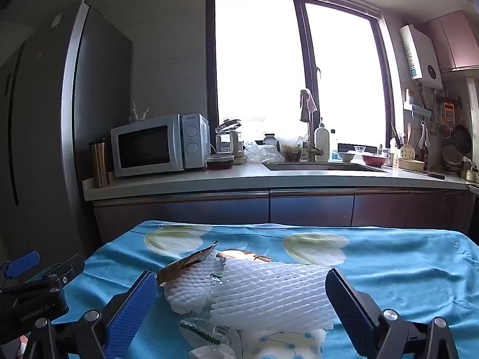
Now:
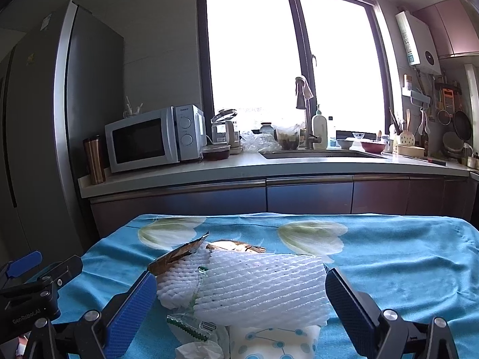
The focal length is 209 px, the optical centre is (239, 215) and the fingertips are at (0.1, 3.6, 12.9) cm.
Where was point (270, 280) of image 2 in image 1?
[282, 288]
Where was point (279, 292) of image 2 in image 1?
[290, 298]
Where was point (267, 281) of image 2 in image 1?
[279, 288]
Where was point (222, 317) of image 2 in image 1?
[237, 321]
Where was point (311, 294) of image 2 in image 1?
[319, 300]
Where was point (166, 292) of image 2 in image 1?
[179, 298]
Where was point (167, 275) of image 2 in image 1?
[178, 281]
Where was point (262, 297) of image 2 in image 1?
[275, 303]
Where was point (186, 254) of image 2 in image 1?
[196, 261]
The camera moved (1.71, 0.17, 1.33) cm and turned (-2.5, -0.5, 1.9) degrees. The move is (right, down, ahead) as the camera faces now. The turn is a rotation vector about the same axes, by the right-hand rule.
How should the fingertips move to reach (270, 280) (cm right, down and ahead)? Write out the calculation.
Match in image 1: (282, 288)
Lens distortion: too large to triangulate
Estimated depth ≈ 17.4 cm
Right of the camera ≈ 2.7 cm
Down from the camera ≈ 5.7 cm
From the fingertips = (right, down, depth) − fingertips = (2.7, 5.7, 17.4) − (0.1, 3.6, 12.9) = (2.6, 2.1, 4.5) cm
Would closing now pinch that exact spot? no
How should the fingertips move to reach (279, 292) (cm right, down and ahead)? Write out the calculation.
Match in image 1: (290, 298)
Lens distortion: too large to triangulate
Estimated depth ≈ 16.4 cm
Right of the camera ≈ 3.3 cm
Down from the camera ≈ 6.5 cm
From the fingertips = (right, down, depth) − fingertips = (3.3, 6.5, 16.4) − (0.1, 3.6, 12.9) = (3.2, 2.9, 3.5) cm
Would closing now pinch that exact spot? no
